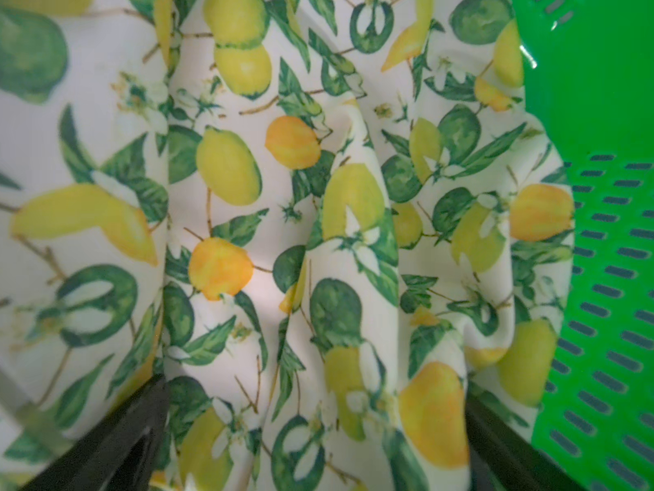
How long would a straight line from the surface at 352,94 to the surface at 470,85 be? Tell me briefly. Between the surface at 352,94 and the surface at 470,85, the distance is 2.0 in.
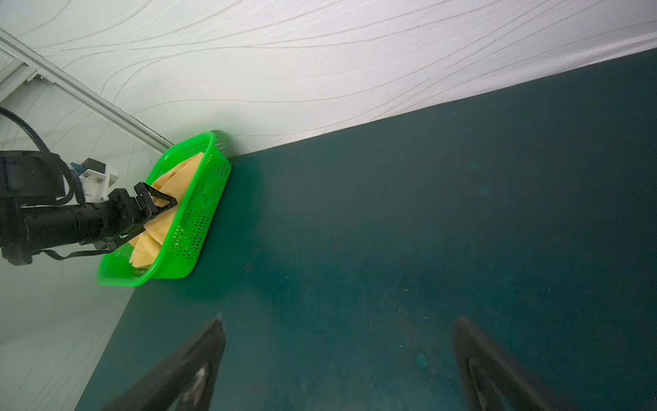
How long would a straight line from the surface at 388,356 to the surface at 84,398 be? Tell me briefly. Between the surface at 388,356 and the surface at 84,398, the distance is 27.9 in.
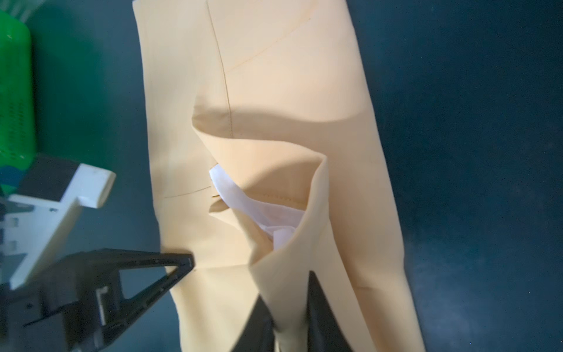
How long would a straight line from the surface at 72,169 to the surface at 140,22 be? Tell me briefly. Between the surface at 72,169 and the surface at 140,22, the distance is 8.4 in.
